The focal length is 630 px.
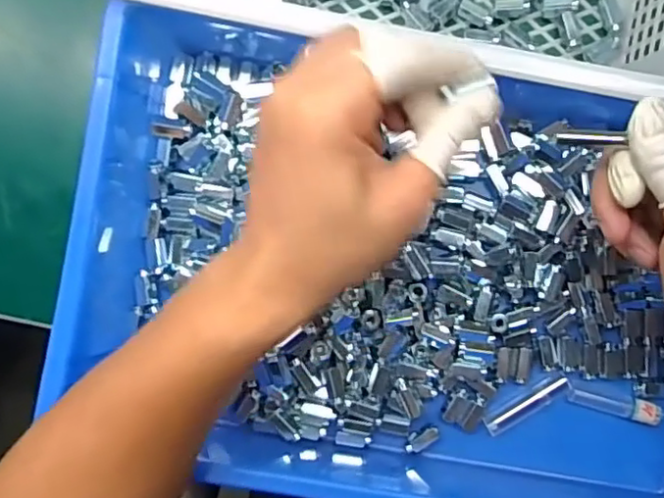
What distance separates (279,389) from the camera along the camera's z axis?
14.95 inches

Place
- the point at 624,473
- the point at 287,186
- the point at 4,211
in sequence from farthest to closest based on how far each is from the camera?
the point at 4,211 → the point at 624,473 → the point at 287,186

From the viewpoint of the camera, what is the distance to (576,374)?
365mm

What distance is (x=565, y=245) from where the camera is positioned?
0.358m

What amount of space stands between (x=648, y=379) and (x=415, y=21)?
0.858ft

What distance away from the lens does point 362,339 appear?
0.378 m

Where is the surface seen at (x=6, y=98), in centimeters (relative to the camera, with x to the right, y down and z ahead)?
(-19.1, -9.0, 42.9)

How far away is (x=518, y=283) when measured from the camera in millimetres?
360

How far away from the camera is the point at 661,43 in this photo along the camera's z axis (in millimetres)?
324

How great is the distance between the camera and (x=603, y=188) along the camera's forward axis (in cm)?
26.9

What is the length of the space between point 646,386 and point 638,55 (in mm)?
199

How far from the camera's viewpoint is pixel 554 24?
0.375m

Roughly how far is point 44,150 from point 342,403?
9.33 inches

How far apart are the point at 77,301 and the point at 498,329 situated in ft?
0.744

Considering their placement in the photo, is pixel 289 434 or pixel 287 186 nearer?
pixel 287 186

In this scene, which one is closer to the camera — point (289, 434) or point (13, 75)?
point (289, 434)

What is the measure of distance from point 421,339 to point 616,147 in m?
0.163

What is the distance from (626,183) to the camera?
0.255 metres

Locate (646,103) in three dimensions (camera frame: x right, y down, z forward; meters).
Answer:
(0.129, -0.060, 0.243)

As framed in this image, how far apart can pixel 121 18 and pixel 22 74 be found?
0.365 ft

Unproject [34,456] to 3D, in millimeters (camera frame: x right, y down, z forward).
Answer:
(-123, 89, 295)

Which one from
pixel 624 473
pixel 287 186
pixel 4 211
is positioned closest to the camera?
pixel 287 186
